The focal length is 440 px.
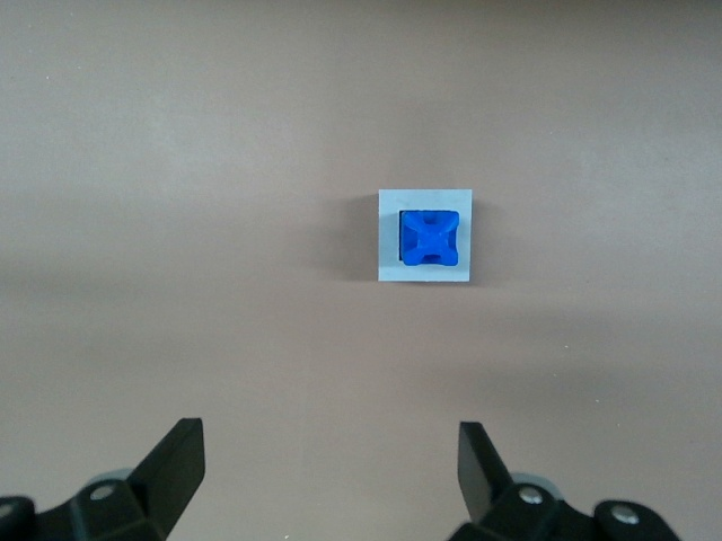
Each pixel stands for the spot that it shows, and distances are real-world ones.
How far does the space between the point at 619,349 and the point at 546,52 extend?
355mm

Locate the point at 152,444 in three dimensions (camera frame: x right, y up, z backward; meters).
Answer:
(-0.273, -0.222, -0.552)

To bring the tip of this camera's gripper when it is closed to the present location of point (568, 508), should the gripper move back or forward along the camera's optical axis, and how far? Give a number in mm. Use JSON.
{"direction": "back", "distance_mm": 58}

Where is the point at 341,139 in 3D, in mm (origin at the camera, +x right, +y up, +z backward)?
(-28, 151, -495)

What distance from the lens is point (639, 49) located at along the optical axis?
0.473 m

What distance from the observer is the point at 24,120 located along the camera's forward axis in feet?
1.648

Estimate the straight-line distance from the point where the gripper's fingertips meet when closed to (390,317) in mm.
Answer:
367

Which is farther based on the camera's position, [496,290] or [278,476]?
[278,476]

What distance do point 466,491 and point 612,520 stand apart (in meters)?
0.043

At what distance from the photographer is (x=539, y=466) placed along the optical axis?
539 millimetres

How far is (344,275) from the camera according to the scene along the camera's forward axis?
1.691ft

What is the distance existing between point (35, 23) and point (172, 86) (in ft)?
0.548

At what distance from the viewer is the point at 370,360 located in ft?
1.732

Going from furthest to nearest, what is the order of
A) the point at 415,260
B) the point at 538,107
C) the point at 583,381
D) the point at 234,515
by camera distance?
the point at 234,515 → the point at 583,381 → the point at 538,107 → the point at 415,260

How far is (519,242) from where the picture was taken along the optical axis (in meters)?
0.504

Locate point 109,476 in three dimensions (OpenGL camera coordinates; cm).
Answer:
(-33.3, -26.7, -56.0)

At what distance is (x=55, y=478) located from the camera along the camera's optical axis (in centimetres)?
56.2

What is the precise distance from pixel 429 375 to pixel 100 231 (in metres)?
0.432

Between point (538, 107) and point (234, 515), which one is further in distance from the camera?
point (234, 515)

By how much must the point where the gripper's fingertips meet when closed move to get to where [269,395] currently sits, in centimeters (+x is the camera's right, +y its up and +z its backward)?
(-11.1, -10.0, -38.3)

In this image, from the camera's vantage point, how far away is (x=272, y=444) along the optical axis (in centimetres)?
54.7

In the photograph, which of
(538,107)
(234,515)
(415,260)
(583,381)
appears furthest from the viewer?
(234,515)

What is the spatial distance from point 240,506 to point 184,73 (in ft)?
1.762

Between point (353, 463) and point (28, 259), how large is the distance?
1.549 feet

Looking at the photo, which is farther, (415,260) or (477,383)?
(477,383)

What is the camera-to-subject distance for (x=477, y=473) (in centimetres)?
11.6

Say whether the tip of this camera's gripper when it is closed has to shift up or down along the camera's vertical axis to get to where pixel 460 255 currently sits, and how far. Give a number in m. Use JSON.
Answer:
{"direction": "up", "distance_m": 0.069}
